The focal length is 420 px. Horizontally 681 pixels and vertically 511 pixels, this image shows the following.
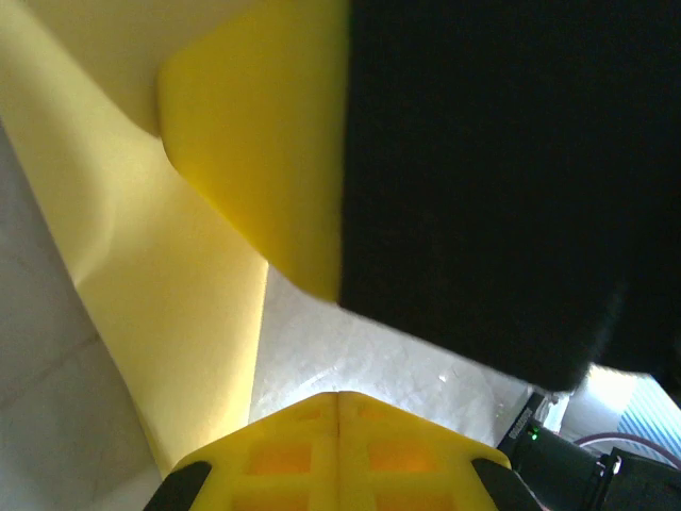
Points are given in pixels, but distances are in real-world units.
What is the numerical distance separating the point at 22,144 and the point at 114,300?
0.027 metres

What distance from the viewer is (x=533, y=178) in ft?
0.124

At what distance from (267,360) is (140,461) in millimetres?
33

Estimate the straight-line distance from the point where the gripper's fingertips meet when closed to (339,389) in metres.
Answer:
0.039

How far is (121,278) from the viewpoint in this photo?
68mm

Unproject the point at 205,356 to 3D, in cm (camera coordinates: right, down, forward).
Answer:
(-2.7, 2.1, 8.6)

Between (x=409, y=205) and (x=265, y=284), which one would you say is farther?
(x=265, y=284)

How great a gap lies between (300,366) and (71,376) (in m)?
0.057

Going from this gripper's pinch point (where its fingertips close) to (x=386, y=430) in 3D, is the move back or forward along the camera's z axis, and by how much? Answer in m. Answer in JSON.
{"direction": "back", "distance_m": 0.020}

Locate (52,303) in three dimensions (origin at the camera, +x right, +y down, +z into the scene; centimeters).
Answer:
(-4.2, 0.7, 6.2)

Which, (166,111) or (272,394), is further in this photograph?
(272,394)

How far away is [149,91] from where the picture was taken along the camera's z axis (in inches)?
2.47

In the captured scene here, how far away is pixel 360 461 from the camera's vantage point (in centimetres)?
6.3

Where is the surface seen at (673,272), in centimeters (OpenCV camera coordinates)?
(3.8, 0.2, 4.7)

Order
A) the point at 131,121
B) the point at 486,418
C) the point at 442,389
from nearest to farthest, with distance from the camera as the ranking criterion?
the point at 131,121, the point at 442,389, the point at 486,418

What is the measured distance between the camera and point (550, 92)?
1.36 inches

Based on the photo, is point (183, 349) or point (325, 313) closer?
point (183, 349)

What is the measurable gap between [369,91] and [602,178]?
0.022 metres

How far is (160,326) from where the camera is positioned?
7.6 centimetres

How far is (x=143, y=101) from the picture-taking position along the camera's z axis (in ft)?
0.205

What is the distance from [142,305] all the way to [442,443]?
0.056 m

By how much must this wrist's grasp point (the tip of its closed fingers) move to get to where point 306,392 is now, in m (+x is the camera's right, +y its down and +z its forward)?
(-0.009, 0.003, 0.025)

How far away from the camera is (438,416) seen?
0.214m

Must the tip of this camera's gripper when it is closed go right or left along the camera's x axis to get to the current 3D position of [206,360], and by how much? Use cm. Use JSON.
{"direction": "left", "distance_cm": 2.7}

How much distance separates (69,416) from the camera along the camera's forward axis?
0.225 feet

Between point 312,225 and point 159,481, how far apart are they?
0.075 m

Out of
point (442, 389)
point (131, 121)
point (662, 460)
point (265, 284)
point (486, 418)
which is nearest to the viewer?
point (131, 121)
